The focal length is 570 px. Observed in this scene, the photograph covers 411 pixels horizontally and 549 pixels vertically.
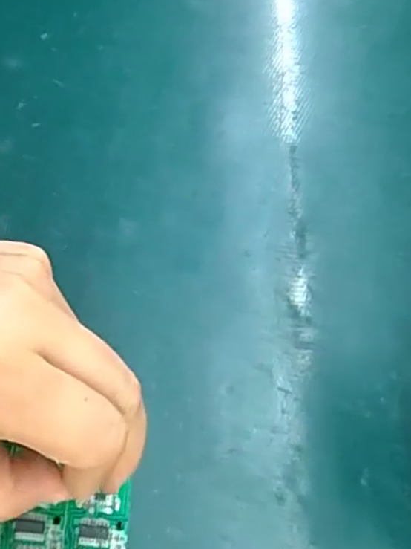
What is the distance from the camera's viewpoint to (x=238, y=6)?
11.35 inches

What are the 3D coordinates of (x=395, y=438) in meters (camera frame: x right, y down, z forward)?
(0.068, 0.057, 0.237)

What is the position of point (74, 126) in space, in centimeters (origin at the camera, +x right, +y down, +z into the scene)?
(-6.3, -7.2, 26.1)

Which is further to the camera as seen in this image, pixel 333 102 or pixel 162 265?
pixel 333 102

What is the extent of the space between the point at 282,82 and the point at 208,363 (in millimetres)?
140

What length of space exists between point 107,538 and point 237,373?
0.074 meters

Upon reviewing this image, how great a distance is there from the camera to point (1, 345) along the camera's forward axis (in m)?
0.146

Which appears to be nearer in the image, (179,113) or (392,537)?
(392,537)

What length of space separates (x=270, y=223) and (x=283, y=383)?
0.216 ft

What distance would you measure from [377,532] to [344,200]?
0.411 ft

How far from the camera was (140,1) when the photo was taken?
28.6 centimetres

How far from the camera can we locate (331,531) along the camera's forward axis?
0.742 feet

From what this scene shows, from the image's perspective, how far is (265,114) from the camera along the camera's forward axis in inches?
10.58

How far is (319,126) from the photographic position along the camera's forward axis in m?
0.270

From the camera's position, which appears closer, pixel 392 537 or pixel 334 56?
pixel 392 537

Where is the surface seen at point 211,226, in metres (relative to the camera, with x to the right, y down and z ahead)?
(0.002, -0.023, 0.252)

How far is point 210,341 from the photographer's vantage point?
0.240 m

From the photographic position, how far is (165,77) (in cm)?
27.2

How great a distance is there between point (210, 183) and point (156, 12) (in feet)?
0.348

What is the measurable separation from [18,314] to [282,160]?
0.506 feet

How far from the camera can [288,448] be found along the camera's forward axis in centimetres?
23.3
